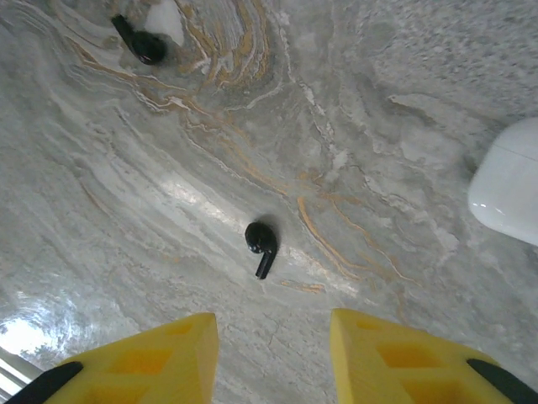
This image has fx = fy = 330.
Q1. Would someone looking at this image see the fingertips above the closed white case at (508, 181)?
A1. No.

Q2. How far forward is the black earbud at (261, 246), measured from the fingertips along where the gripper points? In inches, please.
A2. 3in.

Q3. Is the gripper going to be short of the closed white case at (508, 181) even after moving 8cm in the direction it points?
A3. No.

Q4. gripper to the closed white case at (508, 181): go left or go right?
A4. Right.

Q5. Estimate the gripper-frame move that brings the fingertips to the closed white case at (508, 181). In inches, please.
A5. Right: 3in, up: 1in, forward: 2in.

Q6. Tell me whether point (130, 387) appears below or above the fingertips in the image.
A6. Below.

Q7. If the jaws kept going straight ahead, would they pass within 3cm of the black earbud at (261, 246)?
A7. Yes.

